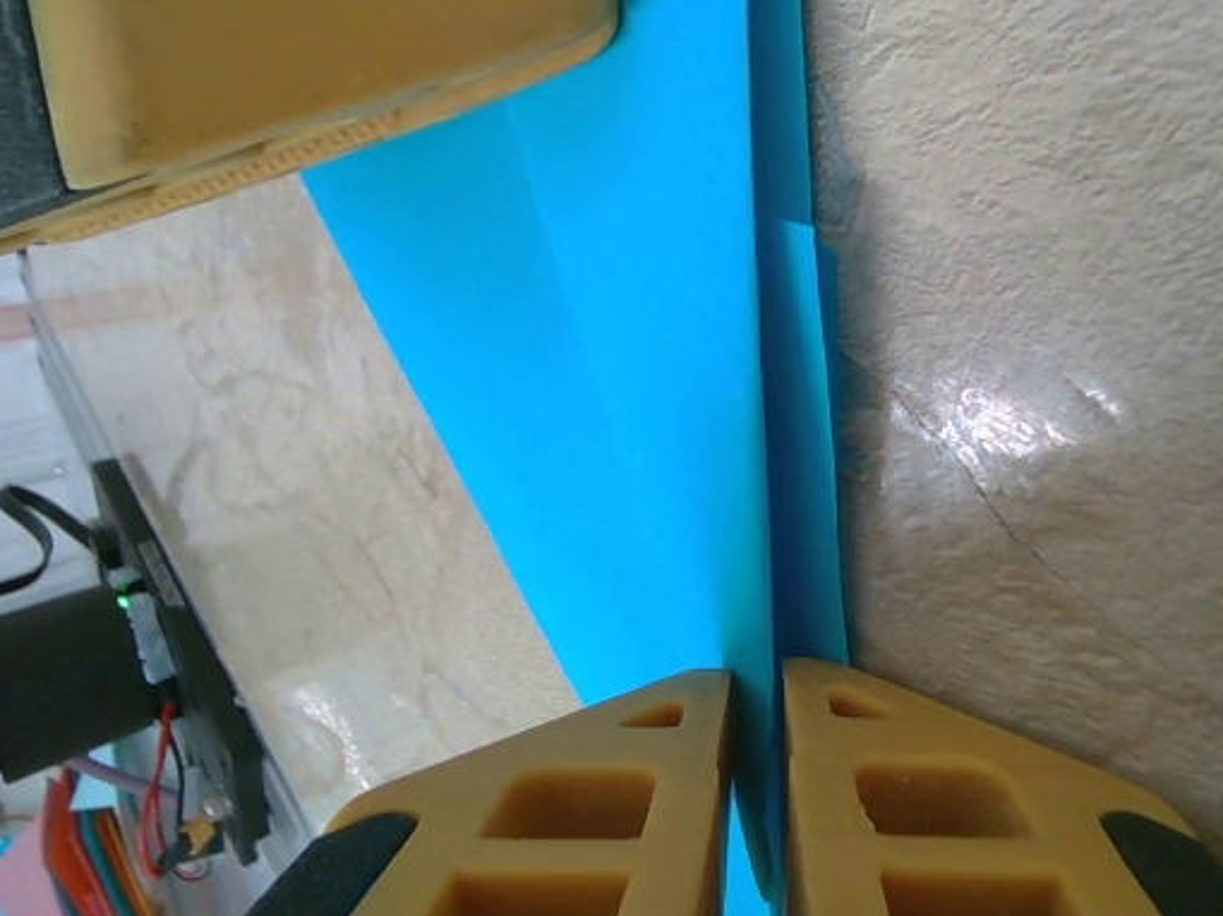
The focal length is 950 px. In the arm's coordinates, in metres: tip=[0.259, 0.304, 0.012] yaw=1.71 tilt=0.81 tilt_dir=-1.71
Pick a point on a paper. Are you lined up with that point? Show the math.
Paper: pixel (641, 324)
Where the gripper would land if it went straight down: (761, 706)
Error right in the picture ≈ -0.016 m
Error up in the picture ≈ 0.037 m
Picture right, in the arm's axes = (cos(yaw), sin(yaw)) = (cos(1.71), sin(1.71)) = (-0.139, 0.990)
Picture up, in the arm's axes = (-sin(yaw), cos(yaw)) = (-0.990, -0.139)
Move = error right × picture right + error up × picture up = -0.016 × (-0.139, 0.990) + 0.037 × (-0.990, -0.139) = (-0.034, -0.021) m
Target = tip + move = (0.259, 0.304) + (-0.034, -0.021) = (0.225, 0.283) m
Length of the move = √((-0.034)² + (-0.021)²) = 0.040 m
Lined up (within 0.02 m)? 0.040 ≥ 0.02, so no
